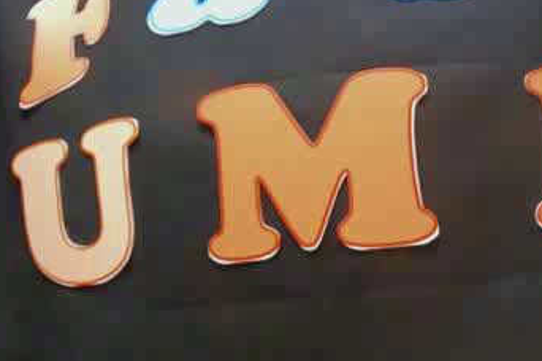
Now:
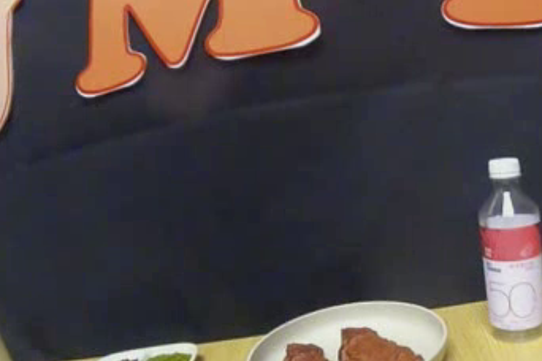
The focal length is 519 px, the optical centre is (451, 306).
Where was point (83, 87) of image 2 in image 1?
[216, 252]
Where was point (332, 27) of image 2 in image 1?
[447, 228]
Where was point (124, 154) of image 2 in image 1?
[254, 317]
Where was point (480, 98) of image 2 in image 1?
out of view
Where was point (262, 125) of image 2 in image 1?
[385, 307]
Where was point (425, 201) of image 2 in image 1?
out of view
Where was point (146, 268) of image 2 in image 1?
out of view
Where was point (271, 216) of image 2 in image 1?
out of view
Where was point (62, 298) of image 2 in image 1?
out of view
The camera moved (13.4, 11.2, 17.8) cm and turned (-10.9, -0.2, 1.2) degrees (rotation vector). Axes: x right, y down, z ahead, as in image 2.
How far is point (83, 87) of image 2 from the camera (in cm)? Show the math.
Same point in image 1: (216, 252)
Lens distortion: too large to triangulate
Depth by eye ≈ 50.4 cm
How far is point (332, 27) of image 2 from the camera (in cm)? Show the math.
Same point in image 1: (447, 228)
Lens distortion: too large to triangulate
Depth by eye ≈ 53.0 cm
